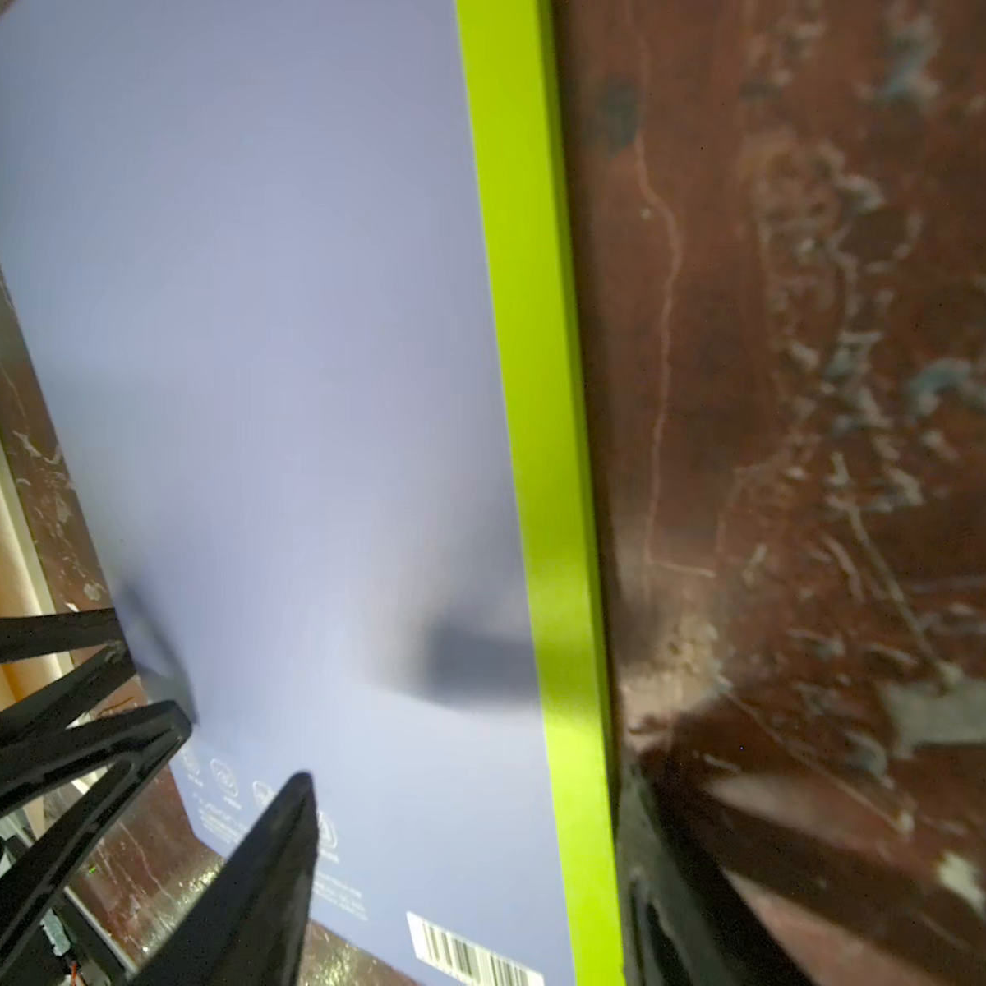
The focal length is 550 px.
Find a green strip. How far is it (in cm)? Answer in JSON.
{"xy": [501, 125], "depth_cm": 7.1}
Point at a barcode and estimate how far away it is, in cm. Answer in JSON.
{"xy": [440, 946], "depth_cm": 13.5}
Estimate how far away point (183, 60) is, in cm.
9.2
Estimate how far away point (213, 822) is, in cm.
19.0
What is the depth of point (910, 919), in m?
0.08
